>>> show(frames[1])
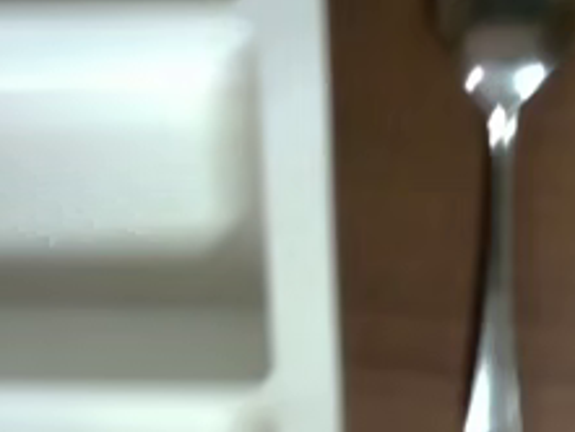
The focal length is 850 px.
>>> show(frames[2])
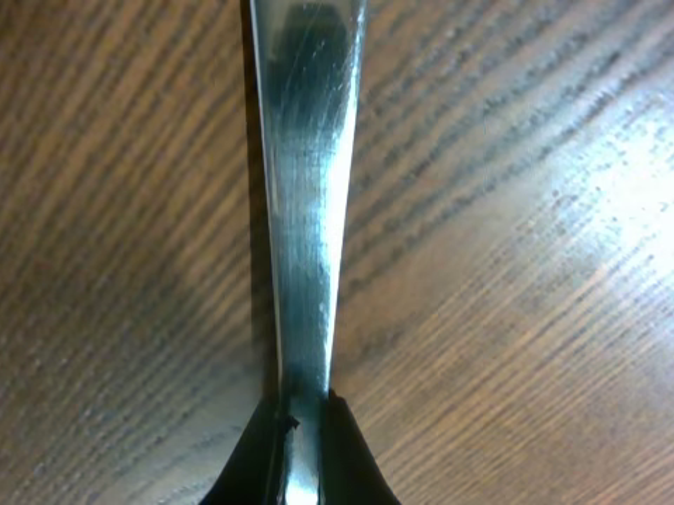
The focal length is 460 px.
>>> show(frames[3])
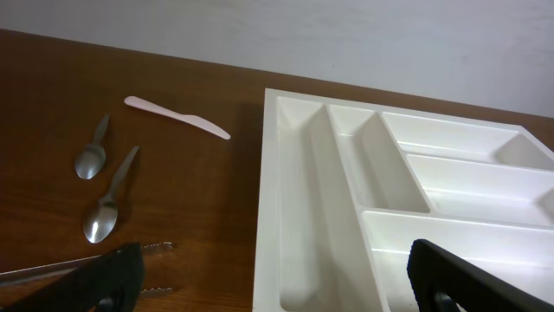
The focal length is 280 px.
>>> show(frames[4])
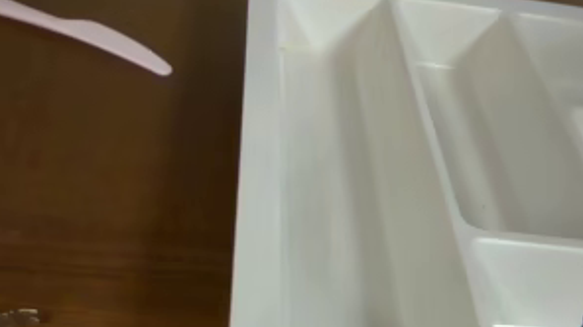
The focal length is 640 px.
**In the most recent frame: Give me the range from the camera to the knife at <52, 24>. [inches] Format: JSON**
{"result_in": 16}

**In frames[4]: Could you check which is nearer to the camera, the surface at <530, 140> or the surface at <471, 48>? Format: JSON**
{"result": "surface at <530, 140>"}

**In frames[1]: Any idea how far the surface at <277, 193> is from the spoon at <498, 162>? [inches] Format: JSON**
{"result_in": 3}

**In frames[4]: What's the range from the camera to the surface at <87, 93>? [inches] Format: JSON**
{"result_in": 14}

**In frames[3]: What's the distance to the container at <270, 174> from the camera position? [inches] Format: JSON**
{"result_in": 11}

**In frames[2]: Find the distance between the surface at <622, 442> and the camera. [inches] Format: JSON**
{"result_in": 4}

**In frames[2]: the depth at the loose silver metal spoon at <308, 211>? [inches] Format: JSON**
{"result_in": 3}

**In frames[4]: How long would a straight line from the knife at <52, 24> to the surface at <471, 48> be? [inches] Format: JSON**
{"result_in": 11}

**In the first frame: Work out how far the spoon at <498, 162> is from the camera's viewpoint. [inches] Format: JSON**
{"result_in": 10}

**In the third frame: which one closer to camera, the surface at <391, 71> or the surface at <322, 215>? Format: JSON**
{"result": "surface at <322, 215>"}

